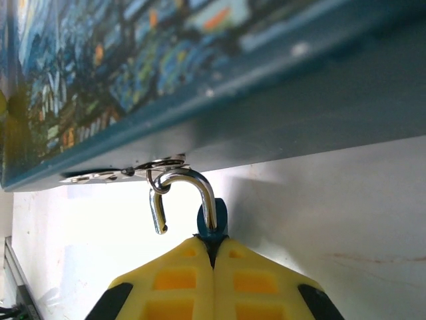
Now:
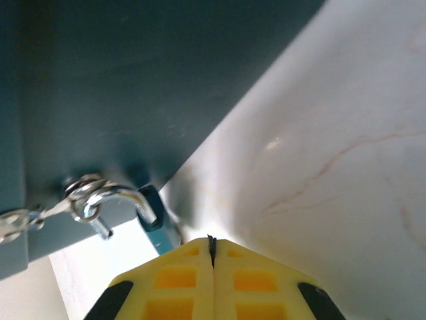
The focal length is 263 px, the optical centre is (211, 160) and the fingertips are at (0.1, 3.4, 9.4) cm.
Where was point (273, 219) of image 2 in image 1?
[333, 266]
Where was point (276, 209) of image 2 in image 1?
[342, 261]
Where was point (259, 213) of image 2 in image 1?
[320, 253]
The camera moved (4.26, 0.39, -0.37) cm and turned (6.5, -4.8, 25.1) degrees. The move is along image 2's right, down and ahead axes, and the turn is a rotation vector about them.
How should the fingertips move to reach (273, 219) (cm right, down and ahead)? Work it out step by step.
Match in image 1: (333, 266)
Lens distortion: small
Without the rotation = (333, 266) rotated by (-6.5, 4.8, -25.1) degrees = (411, 234)
Shift in x = 411 - 273 = 138 px
Pixels from centre = 411 - 211 = 200 px
Depth = (focal length · move right - pixels from centre · move ahead) / shift = (263 · 4.26 - 200 · (-0.37)) / 138 = (1120.38 - (-74)) / 138 = 1194.38 / 138 = 8.7 cm
Right of the camera = (x - centre x) · depth / focal length = (273 - 211) · 8.7 / 263 = 2.1 cm
Down from the camera = (y - centre y) · depth / focal length = (219 - 160) · 8.7 / 263 = 2.0 cm
Offset = (right, down, depth) - fingertips = (2.1, 2.0, 8.7) - (0.1, 3.4, 9.4) = (2.0, -1.4, -0.7) cm
Between the fingers? maybe
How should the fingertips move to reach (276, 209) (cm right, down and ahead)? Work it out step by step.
Match in image 1: (342, 261)
Lens distortion: small
Without the rotation = (342, 261) rotated by (-6.5, 4.8, -25.1) degrees = (417, 224)
Shift in x = 417 - 276 = 141 px
Pixels from centre = 417 - 211 = 206 px
Depth = (focal length · move right - pixels from centre · move ahead) / shift = (263 · 4.26 - 206 · (-0.37)) / 141 = (1120.38 - (-76.22)) / 141 = 1196.6 / 141 = 8.5 cm
Right of the camera = (x - centre x) · depth / focal length = (276 - 211) · 8.5 / 263 = 2.1 cm
Down from the camera = (y - centre y) · depth / focal length = (209 - 160) · 8.5 / 263 = 1.6 cm
Offset = (right, down, depth) - fingertips = (2.1, 1.6, 8.5) - (0.1, 3.4, 9.4) = (2.0, -1.8, -0.9) cm
Between the fingers? no
